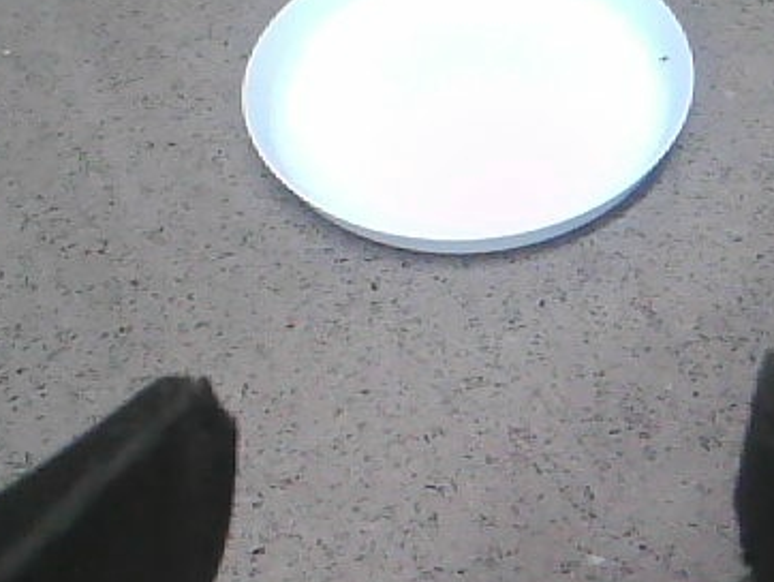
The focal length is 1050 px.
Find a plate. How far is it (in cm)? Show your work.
Position in the image: (465, 93)
Edge pixels: (242, 93), (691, 93)
Apparent span = 691 - 242 = 449 px
Actual span: about 18.2 cm
Distance = focal length * actual span / apparent span = 1050 * 18.2 / 449 = 42.6 cm
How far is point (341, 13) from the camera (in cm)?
47.4
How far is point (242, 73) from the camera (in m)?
0.47
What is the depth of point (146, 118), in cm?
45.0
